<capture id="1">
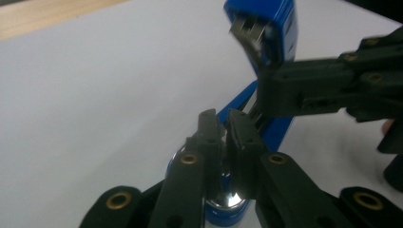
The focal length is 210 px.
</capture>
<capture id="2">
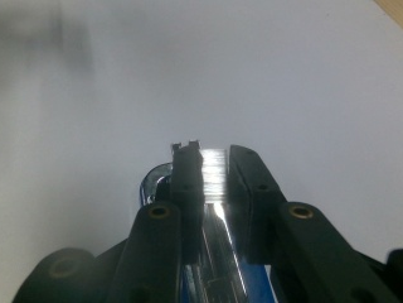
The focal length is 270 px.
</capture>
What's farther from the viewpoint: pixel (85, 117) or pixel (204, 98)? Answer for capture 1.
Pixel (204, 98).
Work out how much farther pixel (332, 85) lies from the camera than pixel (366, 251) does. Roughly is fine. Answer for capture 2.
Approximately 71 mm.
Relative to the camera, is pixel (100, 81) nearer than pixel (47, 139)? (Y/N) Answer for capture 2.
N.
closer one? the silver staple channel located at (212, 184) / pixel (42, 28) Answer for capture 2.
The silver staple channel located at (212, 184).
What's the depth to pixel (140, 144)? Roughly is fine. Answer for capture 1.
Approximately 153 mm.
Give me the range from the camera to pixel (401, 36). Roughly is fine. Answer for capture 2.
Approximately 258 mm.
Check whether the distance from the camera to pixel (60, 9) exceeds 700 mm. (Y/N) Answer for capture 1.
N.
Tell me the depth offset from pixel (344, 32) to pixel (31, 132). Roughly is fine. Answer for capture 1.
Approximately -173 mm.
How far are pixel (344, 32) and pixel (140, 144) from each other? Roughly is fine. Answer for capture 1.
Approximately 347 mm.
